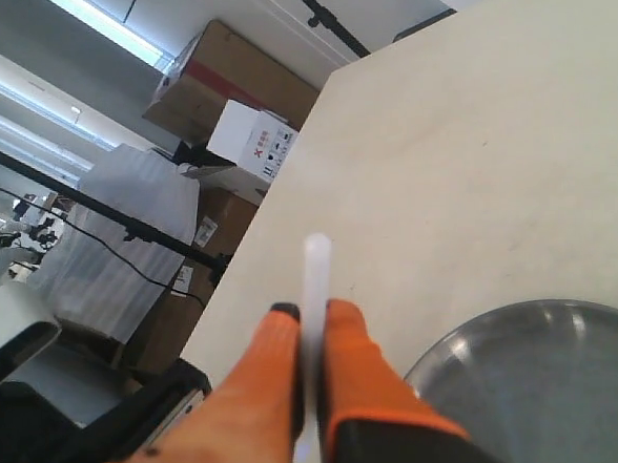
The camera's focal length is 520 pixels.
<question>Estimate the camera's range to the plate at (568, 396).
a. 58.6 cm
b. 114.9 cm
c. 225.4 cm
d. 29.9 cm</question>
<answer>d</answer>
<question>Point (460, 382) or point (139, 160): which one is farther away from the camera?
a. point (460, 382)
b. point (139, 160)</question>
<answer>b</answer>
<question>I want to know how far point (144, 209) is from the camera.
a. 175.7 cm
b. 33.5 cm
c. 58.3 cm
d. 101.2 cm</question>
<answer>a</answer>
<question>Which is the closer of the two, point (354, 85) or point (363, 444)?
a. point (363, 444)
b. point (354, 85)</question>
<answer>a</answer>
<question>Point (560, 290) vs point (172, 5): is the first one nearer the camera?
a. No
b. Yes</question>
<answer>b</answer>
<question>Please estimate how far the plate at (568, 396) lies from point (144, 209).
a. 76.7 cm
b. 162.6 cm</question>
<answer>b</answer>
